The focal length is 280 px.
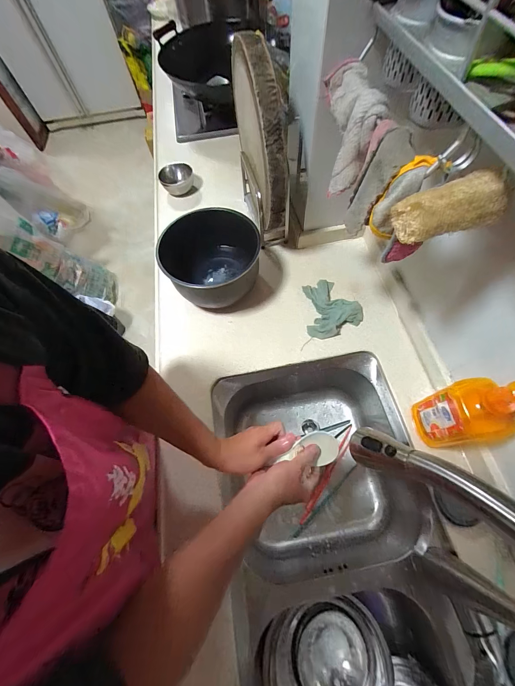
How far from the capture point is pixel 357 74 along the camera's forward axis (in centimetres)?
43.2

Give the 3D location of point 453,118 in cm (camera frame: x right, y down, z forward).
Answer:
(24.7, -28.5, 33.6)

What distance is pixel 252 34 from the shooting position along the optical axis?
1.620 ft

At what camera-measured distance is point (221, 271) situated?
2.480ft

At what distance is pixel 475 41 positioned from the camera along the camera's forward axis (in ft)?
0.834

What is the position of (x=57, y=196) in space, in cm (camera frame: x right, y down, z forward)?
(-115.6, -85.5, 159.6)

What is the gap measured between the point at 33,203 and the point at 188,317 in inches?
58.19

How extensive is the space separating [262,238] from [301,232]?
114 mm

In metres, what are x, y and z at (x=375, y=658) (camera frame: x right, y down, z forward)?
(0.224, 0.594, 0.563)

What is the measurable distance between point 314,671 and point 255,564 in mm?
182

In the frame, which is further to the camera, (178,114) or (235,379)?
(178,114)

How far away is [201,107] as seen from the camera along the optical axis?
1.187 m

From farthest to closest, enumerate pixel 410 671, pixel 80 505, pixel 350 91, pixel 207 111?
pixel 207 111
pixel 410 671
pixel 350 91
pixel 80 505

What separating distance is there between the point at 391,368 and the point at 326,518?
1.325ft

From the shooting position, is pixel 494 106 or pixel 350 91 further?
pixel 350 91

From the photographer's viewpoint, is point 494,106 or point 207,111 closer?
point 494,106

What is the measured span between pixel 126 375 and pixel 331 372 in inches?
19.44

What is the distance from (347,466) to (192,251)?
27.46 inches

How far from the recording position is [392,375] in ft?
2.095

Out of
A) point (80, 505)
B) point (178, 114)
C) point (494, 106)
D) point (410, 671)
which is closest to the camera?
point (80, 505)

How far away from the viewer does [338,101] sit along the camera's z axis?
487mm

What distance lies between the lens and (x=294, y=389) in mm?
806

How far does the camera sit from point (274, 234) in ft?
2.515
